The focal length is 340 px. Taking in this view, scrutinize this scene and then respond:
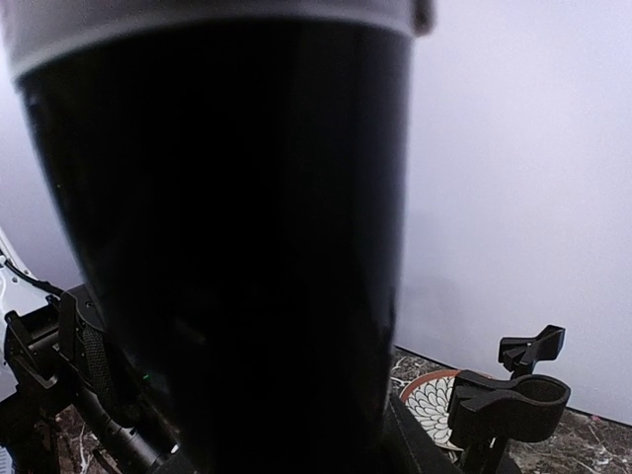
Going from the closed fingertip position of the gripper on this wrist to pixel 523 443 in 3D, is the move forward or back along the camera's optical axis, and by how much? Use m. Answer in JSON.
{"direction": "back", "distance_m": 0.038}

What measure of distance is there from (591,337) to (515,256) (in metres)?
0.20

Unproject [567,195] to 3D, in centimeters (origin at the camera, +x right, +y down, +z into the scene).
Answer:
(41.7, -6.8, 42.9)

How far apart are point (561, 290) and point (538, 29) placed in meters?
0.44

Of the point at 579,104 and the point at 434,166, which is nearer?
the point at 579,104

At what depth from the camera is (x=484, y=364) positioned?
0.58 m

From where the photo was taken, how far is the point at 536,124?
1.473 feet

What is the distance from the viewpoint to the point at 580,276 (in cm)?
42.4

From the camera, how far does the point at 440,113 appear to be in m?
0.59

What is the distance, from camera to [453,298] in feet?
2.05

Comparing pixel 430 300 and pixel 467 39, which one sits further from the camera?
pixel 430 300

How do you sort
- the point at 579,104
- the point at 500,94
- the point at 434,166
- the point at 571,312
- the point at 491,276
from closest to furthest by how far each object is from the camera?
the point at 579,104, the point at 571,312, the point at 500,94, the point at 491,276, the point at 434,166

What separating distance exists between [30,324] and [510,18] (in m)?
0.77

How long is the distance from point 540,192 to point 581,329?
0.24 m

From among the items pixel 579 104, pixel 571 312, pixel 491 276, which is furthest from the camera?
pixel 491 276

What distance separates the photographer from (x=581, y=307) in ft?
1.39

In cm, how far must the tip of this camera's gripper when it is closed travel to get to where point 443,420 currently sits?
48.7

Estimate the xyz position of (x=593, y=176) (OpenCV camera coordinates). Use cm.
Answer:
(44.5, -9.5, 38.8)

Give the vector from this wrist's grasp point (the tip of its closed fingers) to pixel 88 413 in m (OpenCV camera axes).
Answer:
(-0.168, 0.083, 0.105)

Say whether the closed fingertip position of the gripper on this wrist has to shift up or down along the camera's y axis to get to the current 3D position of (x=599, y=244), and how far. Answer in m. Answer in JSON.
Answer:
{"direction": "up", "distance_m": 0.041}

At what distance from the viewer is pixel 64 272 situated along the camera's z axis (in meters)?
0.54

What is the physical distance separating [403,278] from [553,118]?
451 millimetres

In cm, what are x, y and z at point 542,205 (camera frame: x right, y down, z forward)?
(39.1, -5.3, 46.7)

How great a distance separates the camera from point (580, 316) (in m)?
0.42

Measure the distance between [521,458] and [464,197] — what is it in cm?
59.6

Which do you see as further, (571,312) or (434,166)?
(434,166)

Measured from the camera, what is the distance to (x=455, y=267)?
61.7 cm
